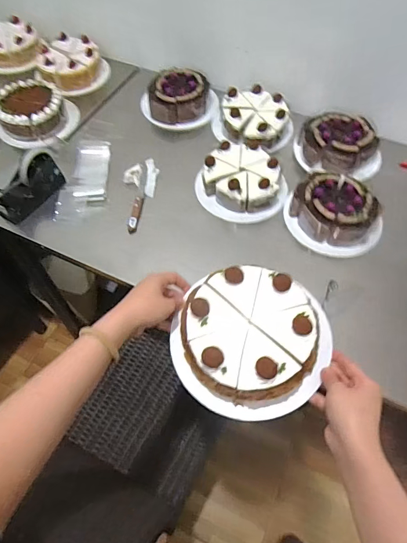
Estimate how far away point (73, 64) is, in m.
1.02
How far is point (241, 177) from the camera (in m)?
0.81
